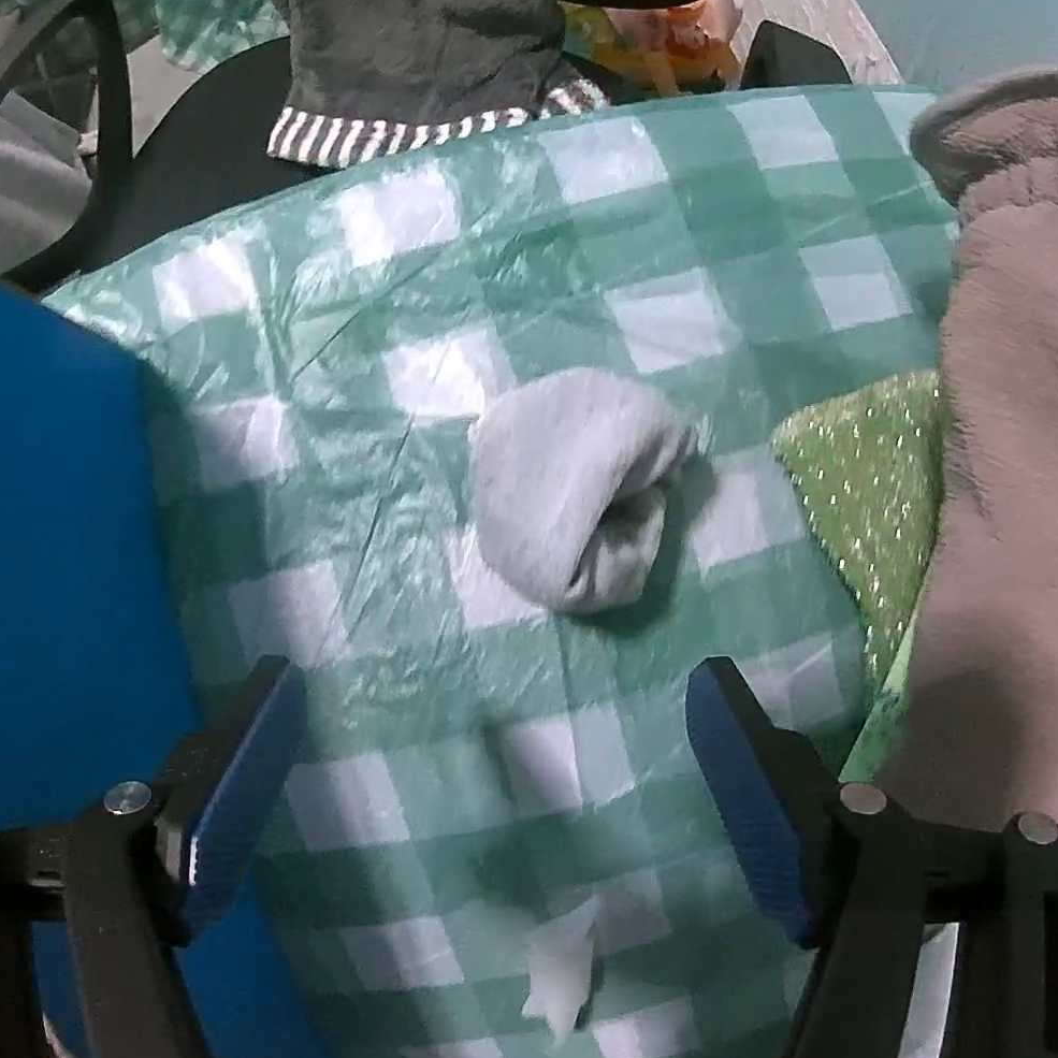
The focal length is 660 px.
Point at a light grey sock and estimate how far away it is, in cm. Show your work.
Location: (577, 458)
Edge pixels: (526, 596), (609, 373)
Size in pixels = sqrt((609 - 526)^2 + (596 - 373)^2) = 238 px
True size: about 5.6 cm
Depth = focal length * true size / size in pixels = 660 * 5.6 / 238 = 15.5 cm
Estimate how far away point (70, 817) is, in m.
0.11
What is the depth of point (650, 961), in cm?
17.3
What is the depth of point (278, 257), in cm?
19.8
